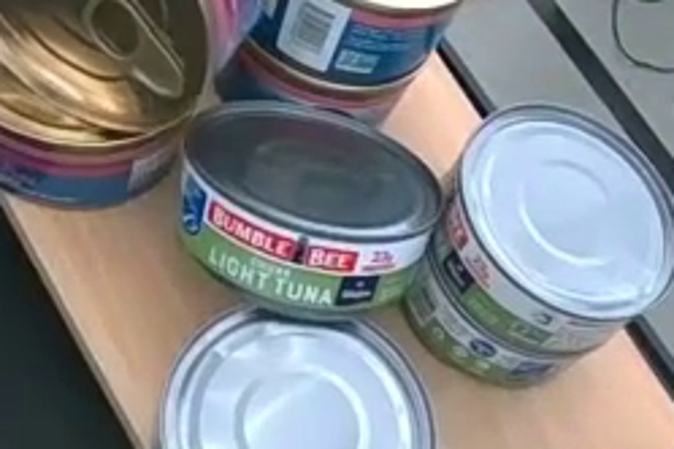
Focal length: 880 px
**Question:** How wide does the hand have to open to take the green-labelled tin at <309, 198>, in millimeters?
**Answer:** 78

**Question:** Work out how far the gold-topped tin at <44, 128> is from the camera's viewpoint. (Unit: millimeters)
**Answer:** 263

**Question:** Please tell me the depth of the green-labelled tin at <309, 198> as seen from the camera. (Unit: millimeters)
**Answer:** 267

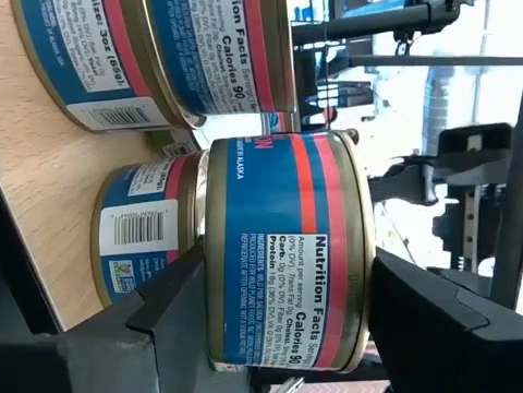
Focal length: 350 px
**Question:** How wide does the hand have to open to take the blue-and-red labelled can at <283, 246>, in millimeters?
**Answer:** 43

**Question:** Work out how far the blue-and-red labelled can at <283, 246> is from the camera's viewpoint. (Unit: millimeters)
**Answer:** 91

